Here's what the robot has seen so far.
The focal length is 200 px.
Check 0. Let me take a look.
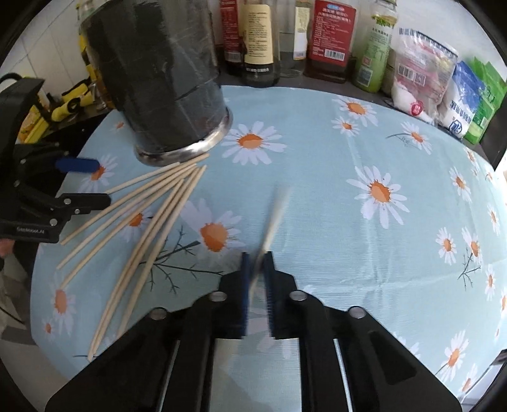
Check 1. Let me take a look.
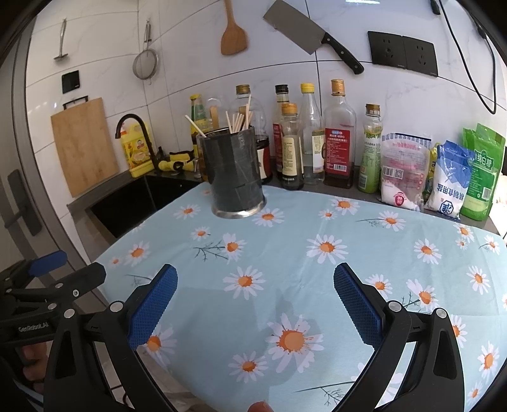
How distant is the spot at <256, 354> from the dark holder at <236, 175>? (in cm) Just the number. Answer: 28.3
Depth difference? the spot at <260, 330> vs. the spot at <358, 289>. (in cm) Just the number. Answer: 10.7
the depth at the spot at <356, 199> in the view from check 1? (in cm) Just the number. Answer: 39.4
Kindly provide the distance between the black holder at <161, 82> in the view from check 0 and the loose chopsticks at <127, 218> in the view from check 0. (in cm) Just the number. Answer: 11.7
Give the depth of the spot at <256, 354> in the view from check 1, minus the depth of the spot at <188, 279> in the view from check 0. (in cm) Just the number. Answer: 3.5
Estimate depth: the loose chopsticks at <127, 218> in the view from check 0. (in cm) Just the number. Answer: 14.9
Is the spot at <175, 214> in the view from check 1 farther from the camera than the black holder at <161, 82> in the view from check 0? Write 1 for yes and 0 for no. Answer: 1
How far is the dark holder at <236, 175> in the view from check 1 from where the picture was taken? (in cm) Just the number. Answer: 34.5
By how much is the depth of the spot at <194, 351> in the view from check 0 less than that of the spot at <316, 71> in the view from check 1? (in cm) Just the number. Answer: 32.2
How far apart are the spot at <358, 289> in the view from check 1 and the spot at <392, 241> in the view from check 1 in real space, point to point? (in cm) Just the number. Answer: 26.0
